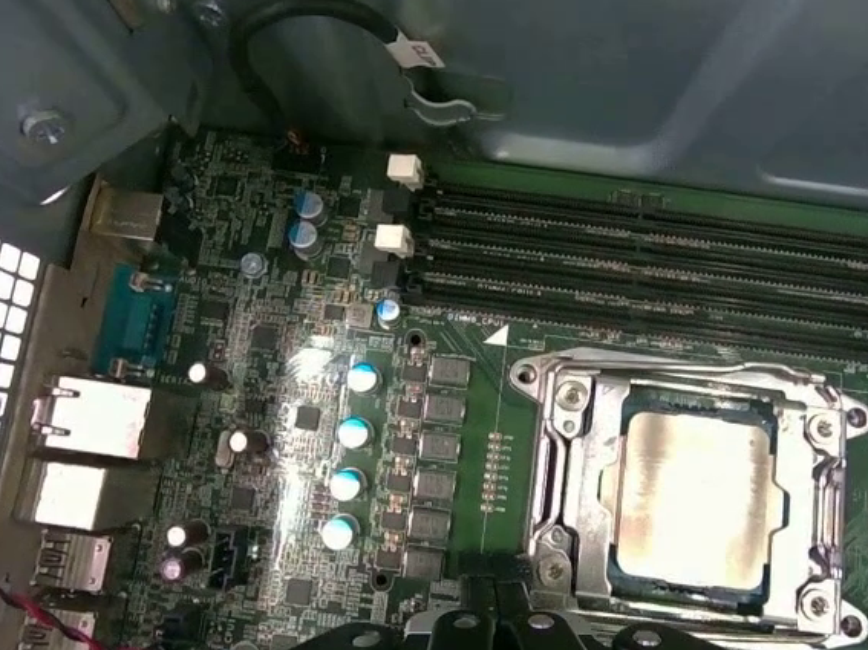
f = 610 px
**Question:** Could you tell me the width of the cpu located at x=692, y=499?
1: 44 millimetres
2: 28 millimetres
**Answer:** 1

**Question:** how far is the motherboard located at x=271, y=373 from the cpu located at x=692, y=499 in real life
1: 221 millimetres
2: 401 millimetres
3: 122 millimetres
4: 67 millimetres
**Answer:** 3

